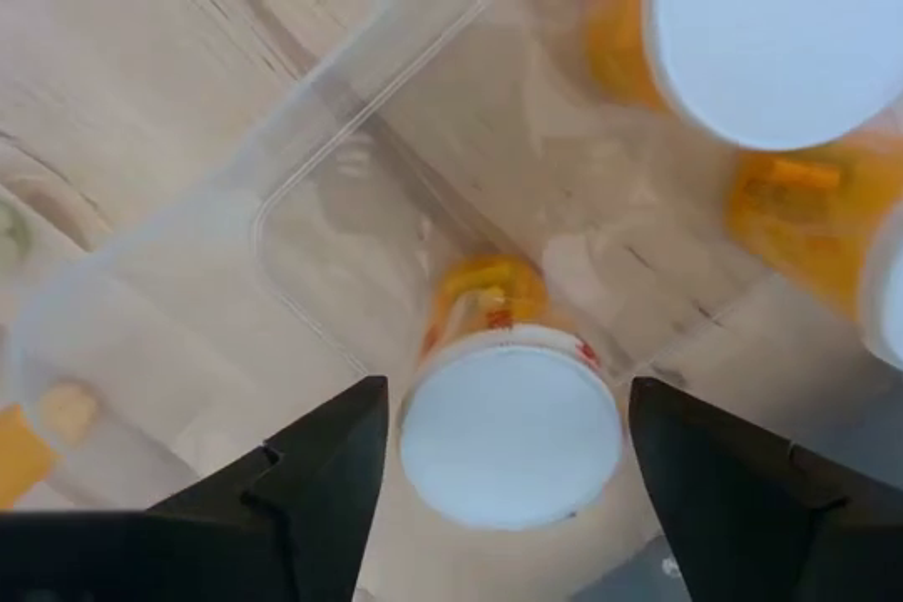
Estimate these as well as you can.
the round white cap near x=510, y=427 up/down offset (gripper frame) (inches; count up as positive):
-0.1
